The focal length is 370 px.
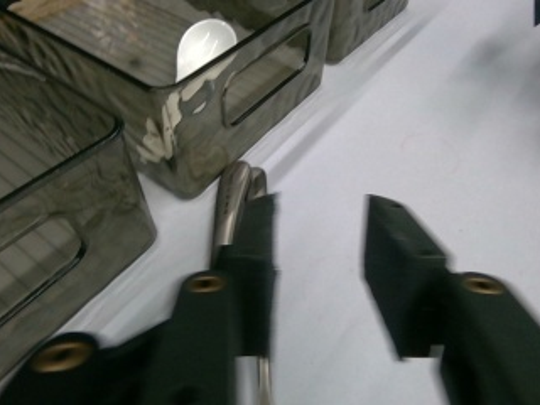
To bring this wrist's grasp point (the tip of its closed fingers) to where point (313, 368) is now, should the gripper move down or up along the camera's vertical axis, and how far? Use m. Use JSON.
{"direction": "down", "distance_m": 0.067}

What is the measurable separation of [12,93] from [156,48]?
5.13 inches

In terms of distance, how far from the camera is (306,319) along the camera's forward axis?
0.574 feet

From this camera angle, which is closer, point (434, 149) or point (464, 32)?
point (434, 149)

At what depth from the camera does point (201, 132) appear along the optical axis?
18.8 centimetres

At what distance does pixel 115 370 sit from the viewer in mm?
58

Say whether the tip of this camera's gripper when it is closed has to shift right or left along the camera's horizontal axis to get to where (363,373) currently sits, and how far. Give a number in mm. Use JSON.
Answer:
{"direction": "right", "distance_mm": 26}

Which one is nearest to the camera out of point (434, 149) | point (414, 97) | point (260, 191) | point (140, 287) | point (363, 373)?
point (363, 373)

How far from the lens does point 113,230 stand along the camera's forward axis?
165mm

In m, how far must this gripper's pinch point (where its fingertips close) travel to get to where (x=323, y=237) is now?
0.092

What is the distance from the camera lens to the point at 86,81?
7.03 inches

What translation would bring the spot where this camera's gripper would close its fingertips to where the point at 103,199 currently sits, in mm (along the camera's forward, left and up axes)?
(38, 82, 9)

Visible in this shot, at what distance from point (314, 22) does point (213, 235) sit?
14.2 cm

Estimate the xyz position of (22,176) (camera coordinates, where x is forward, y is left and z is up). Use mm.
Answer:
(219, 143, 15)

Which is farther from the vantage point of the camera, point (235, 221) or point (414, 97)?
point (414, 97)

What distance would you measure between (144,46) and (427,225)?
26.2 cm

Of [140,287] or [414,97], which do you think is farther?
[414,97]

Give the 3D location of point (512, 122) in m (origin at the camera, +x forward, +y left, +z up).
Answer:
(0.267, -0.184, 0.061)

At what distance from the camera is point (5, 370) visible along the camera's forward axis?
0.512ft

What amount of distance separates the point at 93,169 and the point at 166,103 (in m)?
0.041

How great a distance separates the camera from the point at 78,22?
1.072ft

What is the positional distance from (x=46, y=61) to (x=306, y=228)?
158 millimetres

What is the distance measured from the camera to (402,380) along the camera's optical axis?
0.523 ft

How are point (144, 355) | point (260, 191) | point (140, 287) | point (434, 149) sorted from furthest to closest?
point (434, 149)
point (260, 191)
point (140, 287)
point (144, 355)

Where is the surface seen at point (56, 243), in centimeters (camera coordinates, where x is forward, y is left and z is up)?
(19.3, 10.9, -2.1)

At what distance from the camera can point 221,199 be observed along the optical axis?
21.1 centimetres

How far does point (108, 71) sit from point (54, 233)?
9.2 centimetres
